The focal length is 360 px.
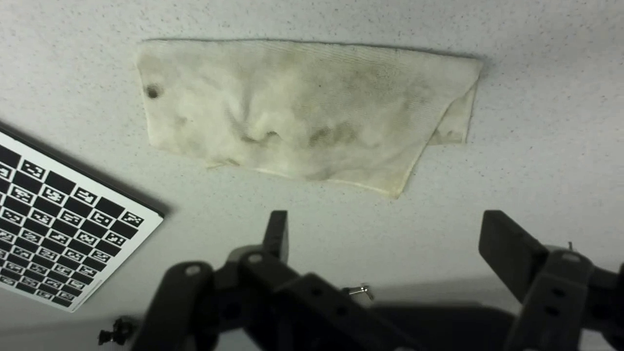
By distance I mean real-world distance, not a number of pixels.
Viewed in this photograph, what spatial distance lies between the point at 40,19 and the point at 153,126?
0.126m

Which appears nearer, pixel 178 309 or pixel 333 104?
pixel 178 309

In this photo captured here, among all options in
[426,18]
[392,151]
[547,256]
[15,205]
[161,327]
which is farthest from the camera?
[15,205]

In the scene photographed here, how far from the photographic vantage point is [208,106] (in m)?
0.361

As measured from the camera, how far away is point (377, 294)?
61.7 centimetres

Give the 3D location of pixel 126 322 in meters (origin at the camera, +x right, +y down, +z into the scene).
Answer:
(-0.368, 0.287, 0.702)

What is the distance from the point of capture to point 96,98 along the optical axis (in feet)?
1.182

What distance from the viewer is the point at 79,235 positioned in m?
0.493

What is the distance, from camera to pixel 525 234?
0.131 m

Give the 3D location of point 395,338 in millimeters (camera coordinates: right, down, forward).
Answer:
(17, 33, 74)

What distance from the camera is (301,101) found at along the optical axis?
1.154ft

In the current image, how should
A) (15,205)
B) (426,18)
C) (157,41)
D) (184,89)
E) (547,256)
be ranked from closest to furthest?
(547,256)
(426,18)
(157,41)
(184,89)
(15,205)

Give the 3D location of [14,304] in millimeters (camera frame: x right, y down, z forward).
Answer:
(-570, 246, 683)

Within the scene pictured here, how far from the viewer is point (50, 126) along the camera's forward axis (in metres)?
0.389

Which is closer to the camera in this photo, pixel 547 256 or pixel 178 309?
pixel 178 309

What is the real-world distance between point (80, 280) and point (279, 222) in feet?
1.914

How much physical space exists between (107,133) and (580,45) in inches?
18.25

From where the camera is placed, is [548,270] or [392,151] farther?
[392,151]

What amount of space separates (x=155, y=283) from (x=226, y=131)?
37.8 centimetres

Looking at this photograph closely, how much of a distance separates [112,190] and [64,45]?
17.5cm

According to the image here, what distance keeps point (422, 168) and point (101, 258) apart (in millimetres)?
472

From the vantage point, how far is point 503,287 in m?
0.575

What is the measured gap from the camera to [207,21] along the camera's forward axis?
0.989ft
